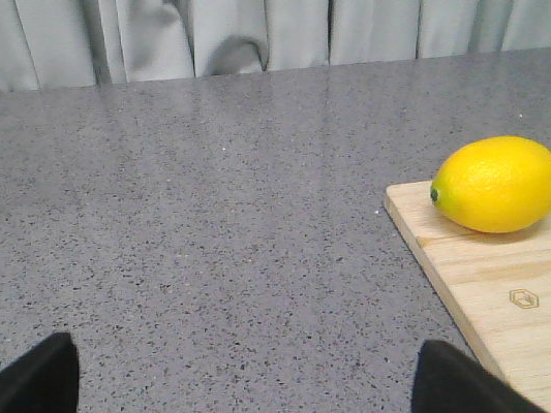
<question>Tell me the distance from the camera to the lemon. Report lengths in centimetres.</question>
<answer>32.3 centimetres</answer>
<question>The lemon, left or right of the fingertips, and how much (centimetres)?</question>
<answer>right by 15.9 centimetres</answer>
